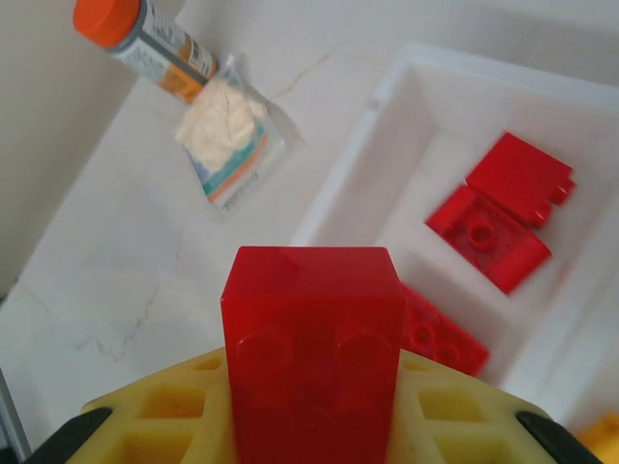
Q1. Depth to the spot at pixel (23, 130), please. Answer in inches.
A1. 17.0 in.

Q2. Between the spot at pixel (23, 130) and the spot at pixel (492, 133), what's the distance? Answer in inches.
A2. 19.2 in.

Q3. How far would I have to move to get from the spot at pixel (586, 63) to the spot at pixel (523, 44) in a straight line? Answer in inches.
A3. 1.4 in.

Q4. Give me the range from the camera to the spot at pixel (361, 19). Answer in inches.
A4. 11.5 in.

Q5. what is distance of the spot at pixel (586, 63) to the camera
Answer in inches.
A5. 8.5 in.

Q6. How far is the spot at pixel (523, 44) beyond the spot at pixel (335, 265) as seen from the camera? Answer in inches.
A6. 6.4 in.

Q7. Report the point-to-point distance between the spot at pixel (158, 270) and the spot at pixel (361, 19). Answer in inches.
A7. 10.7 in.

